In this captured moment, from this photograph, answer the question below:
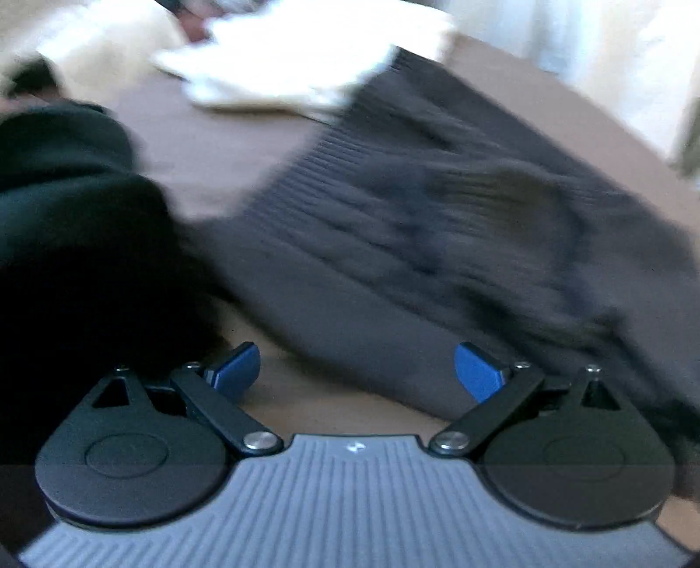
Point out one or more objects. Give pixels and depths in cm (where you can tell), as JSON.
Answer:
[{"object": "brown bed", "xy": [210, 144], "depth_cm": 25.8}, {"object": "black garment", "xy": [75, 227]}, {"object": "dark grey cable-knit sweater", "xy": [438, 245]}]

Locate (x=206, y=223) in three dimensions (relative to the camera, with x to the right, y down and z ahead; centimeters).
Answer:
(-10.7, -4.6, 21.8)

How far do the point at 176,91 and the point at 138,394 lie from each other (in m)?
0.380

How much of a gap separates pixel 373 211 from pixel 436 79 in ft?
0.708

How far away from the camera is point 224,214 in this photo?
223mm

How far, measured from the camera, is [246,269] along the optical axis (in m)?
0.206

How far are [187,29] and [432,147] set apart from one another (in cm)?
40.1

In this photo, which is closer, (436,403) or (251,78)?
(436,403)

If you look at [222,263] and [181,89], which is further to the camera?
[181,89]

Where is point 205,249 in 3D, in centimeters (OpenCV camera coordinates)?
(-10.2, -2.5, 20.7)

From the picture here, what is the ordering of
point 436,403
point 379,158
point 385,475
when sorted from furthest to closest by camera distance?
1. point 379,158
2. point 436,403
3. point 385,475

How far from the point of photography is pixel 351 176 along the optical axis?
0.251 m

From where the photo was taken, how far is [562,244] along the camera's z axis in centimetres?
23.9

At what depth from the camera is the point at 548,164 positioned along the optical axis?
30.1 centimetres

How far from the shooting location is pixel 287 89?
276 millimetres

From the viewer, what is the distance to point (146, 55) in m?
0.301

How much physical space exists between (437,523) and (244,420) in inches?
2.00

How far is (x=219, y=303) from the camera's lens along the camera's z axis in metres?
0.203
